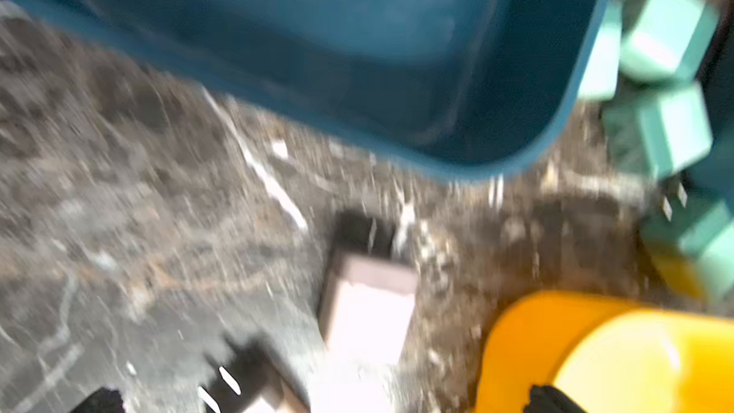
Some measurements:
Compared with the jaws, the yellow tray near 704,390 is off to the right.
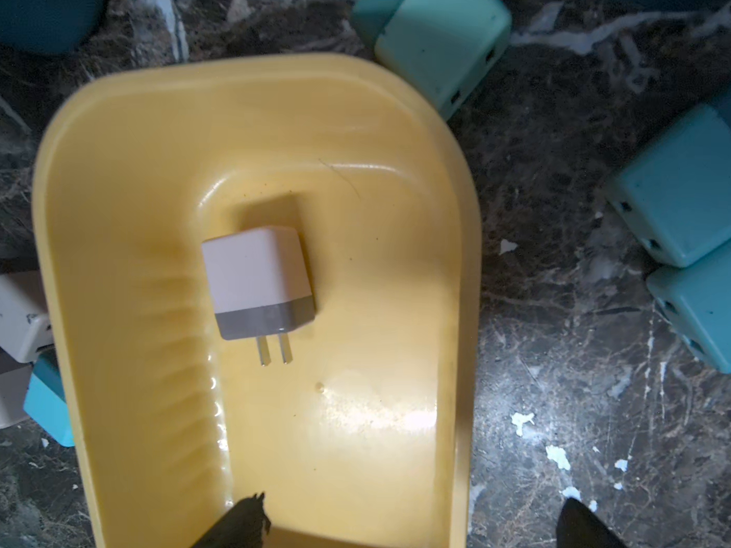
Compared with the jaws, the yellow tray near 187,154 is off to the left.
